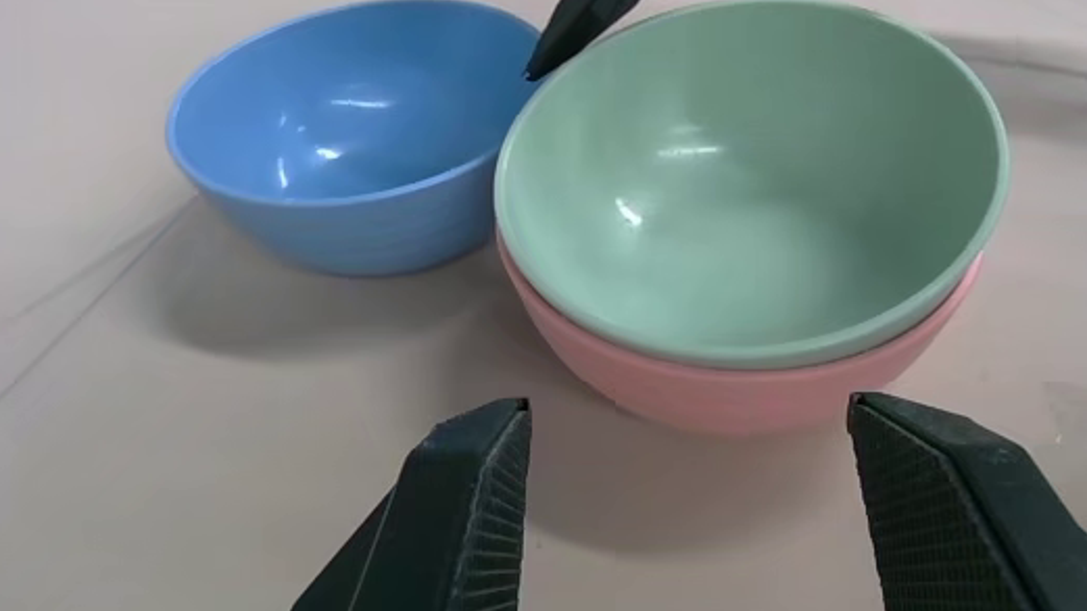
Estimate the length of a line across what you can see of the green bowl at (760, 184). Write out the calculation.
Real size ≈ 14.0 cm
Opposite edges: (497, 184), (1006, 184)
Size in the image = 1006 - 497 = 509 px
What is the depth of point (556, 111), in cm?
26.8
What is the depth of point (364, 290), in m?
0.292
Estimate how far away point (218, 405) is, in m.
0.263
